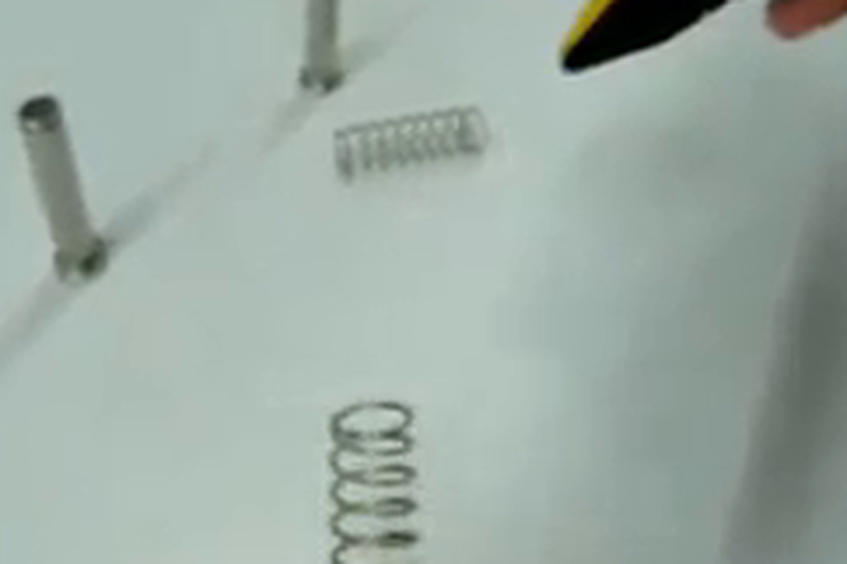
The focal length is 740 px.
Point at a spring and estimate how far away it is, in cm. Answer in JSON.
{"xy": [453, 134], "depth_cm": 25.7}
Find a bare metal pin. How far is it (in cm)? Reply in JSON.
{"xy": [78, 250], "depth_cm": 20.3}
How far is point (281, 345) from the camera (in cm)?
20.0
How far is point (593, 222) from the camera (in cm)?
24.0
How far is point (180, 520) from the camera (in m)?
0.165
